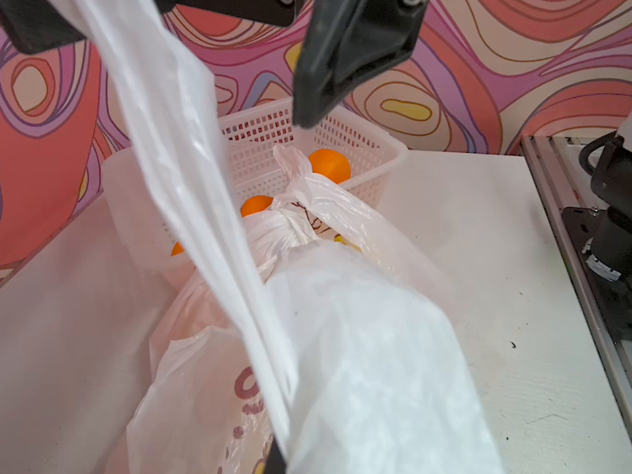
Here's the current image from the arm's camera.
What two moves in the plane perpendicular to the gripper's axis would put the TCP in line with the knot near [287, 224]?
left by 0.8 cm, then down by 5.5 cm
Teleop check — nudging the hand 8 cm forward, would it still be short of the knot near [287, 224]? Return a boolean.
true
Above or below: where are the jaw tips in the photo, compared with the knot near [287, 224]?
below
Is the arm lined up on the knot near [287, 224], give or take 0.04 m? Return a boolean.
false
